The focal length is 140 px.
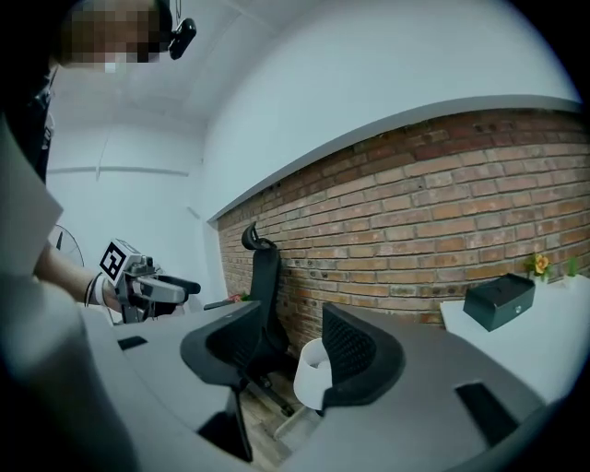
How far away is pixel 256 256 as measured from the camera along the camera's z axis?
1046 mm

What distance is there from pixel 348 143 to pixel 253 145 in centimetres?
64.2

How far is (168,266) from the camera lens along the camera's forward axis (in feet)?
4.300

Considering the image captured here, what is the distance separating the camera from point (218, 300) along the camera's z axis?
1661 mm

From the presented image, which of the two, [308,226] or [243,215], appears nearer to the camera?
[308,226]

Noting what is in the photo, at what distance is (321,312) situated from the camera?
738mm

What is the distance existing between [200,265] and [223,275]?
0.329 metres

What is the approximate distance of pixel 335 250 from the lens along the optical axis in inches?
26.40

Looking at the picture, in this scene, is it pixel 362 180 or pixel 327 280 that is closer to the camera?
pixel 362 180

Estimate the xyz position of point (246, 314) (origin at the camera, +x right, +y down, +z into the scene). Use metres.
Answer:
(-0.028, 0.046, 0.073)

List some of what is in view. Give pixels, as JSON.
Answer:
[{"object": "black box", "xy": [501, 300]}, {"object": "white shade", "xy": [312, 374]}]

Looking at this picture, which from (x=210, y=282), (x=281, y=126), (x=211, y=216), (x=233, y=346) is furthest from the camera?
(x=210, y=282)

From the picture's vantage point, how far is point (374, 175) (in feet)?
1.713

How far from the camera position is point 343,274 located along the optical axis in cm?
64.6

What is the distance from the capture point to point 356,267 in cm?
60.3

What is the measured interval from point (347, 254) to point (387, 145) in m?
0.522

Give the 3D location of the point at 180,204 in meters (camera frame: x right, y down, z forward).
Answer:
(-1.461, -0.399, 1.485)

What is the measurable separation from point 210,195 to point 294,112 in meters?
1.319
